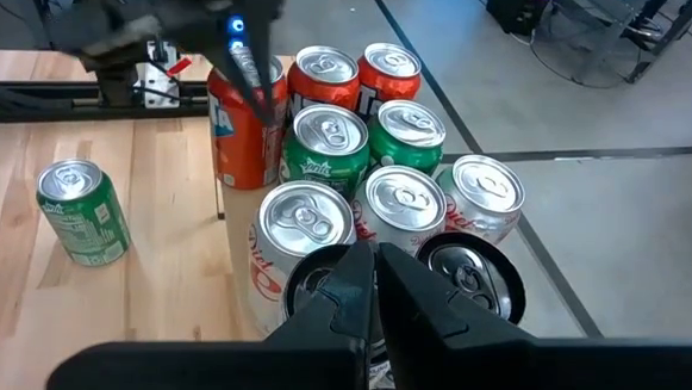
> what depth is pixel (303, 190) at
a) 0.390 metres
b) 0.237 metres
b) 0.237 metres
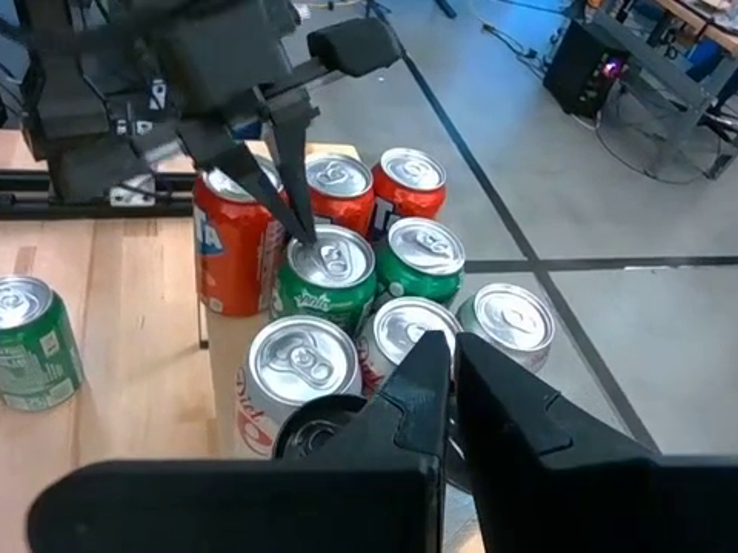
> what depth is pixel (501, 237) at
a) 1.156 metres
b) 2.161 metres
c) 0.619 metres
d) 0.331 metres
b) 2.161 metres
